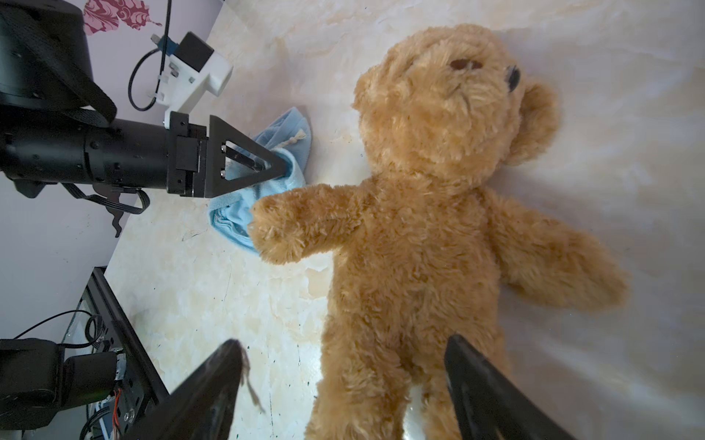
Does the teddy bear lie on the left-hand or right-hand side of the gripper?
right
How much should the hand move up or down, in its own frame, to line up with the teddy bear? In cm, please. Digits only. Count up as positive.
0.9
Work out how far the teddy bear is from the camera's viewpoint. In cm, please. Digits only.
14.2
